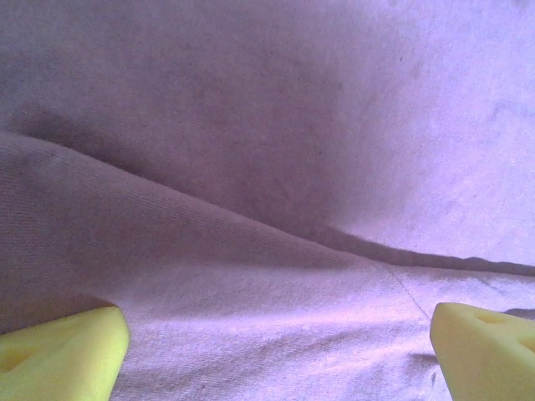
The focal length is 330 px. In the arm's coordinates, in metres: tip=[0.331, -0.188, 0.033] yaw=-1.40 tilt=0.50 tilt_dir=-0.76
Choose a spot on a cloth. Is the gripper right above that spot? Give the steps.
Cloth: at (277, 177)
Where the gripper would land: (261, 302)
Offset right in the picture ≈ 0.010 m
Offset up in the picture ≈ 0.039 m
Picture right, in the arm's axes = (cos(yaw), sin(yaw)) = (cos(-1.40), sin(-1.40)) = (0.170, -0.985)
Picture up, in the arm's axes = (-sin(yaw), cos(yaw)) = (0.985, 0.170)
Move = offset right × picture right + offset up × picture up = 0.010 × (0.170, -0.985) + 0.039 × (0.985, 0.170) = (0.040, -0.003) m
Target = tip + move = (0.331, -0.188) + (0.040, -0.003) = (0.371, -0.191) m
Distance to move = √(0.040² + (-0.003)²) = 0.040 m
Lined up (within 0.02 m)? 0.040 ≥ 0.02, so no
